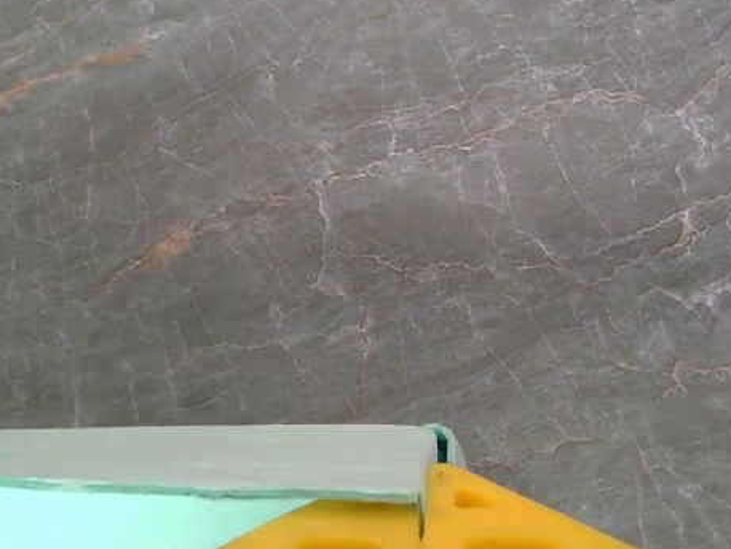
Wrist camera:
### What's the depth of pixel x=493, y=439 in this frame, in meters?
0.207

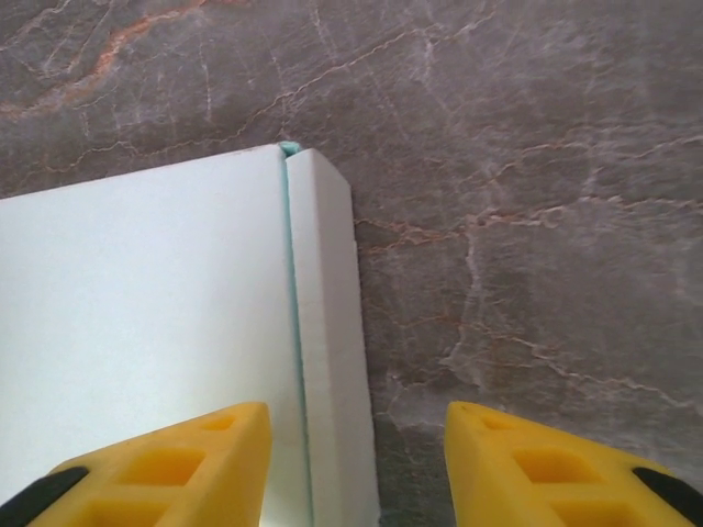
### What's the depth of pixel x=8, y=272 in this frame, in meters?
0.122

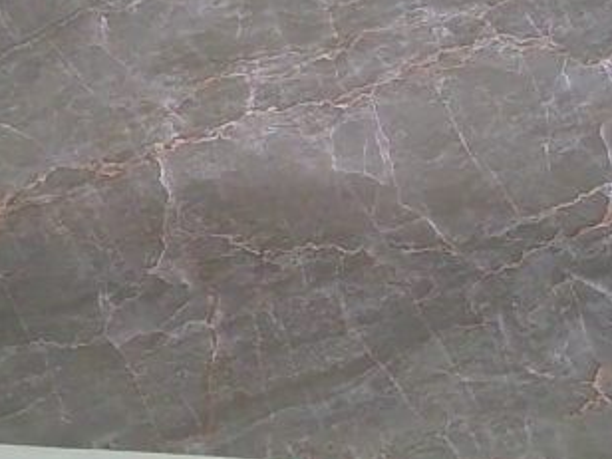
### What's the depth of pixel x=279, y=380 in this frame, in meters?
0.219

